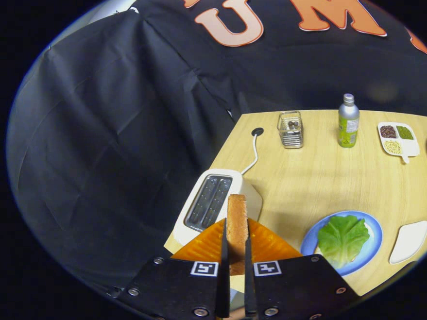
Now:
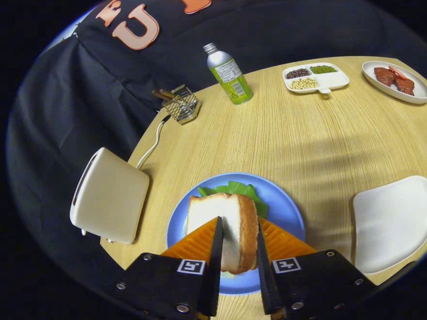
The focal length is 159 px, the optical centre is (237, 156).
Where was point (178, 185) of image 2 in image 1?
[296, 210]
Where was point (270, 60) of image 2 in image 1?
[361, 101]
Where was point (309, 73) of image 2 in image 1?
[396, 134]
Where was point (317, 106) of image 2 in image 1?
[398, 169]
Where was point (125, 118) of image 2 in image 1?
[195, 112]
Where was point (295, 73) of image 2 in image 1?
[386, 130]
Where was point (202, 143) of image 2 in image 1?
[317, 176]
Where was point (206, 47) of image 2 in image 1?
[347, 98]
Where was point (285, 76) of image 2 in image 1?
[380, 132]
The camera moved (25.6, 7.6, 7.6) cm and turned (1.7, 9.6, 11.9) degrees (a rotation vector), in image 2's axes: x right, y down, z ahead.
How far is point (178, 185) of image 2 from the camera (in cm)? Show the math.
Match in image 1: (296, 210)
Lens distortion: too large to triangulate
Depth ~ 32.9 cm
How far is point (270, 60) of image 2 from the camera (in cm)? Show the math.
Match in image 1: (361, 101)
Lens distortion: too large to triangulate
Depth ~ 51.5 cm
